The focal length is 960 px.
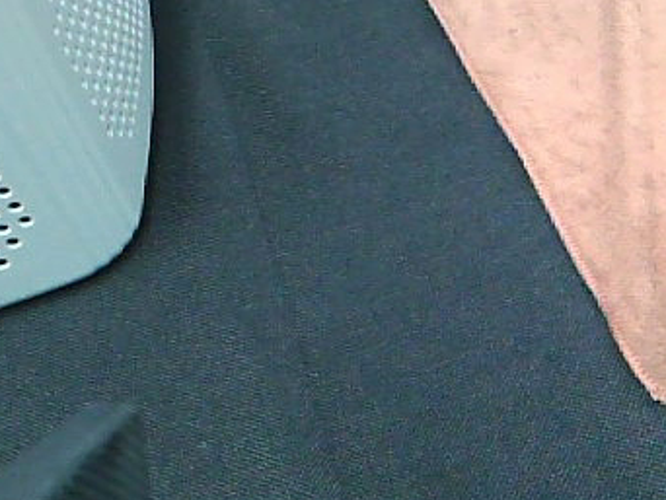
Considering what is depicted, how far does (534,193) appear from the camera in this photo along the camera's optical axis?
18.09 inches

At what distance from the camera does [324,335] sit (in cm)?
43.5

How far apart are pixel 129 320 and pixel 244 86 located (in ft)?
0.513

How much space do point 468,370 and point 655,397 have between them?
7.8 centimetres

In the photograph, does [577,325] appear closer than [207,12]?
Yes

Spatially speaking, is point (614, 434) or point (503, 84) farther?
point (503, 84)

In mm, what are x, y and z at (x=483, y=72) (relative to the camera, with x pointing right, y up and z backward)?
(82, 97, -515)

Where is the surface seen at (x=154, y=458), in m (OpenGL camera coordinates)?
(-0.073, -0.087, -0.416)

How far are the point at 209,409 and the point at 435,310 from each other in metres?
0.107

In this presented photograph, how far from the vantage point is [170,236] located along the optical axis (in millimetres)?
490

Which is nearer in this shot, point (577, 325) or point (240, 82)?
point (577, 325)

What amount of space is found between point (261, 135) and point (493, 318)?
17.4cm

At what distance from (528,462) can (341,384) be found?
0.287 feet

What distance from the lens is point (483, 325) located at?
0.420 m

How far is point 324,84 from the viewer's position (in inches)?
21.11

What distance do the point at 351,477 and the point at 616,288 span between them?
141 mm

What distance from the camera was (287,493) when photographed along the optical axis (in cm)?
39.2

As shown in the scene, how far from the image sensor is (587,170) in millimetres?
460

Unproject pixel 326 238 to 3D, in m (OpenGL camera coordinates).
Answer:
(-0.003, 0.006, -0.469)

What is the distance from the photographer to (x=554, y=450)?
37.8 centimetres

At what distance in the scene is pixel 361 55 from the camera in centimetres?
54.5
